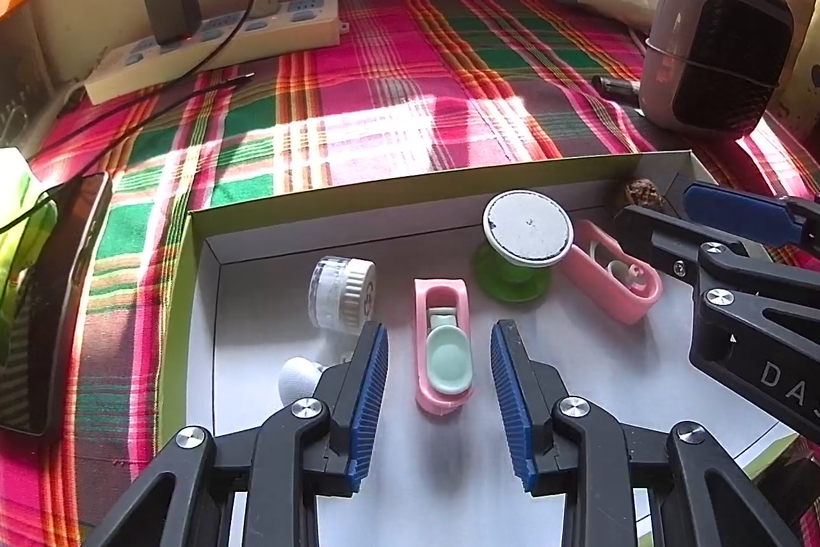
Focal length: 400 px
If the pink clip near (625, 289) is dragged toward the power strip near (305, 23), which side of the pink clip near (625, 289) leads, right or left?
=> left
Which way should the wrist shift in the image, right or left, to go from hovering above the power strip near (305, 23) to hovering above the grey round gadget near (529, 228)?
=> right
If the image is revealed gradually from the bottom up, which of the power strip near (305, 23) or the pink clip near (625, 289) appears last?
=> the power strip
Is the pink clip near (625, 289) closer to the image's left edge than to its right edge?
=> no
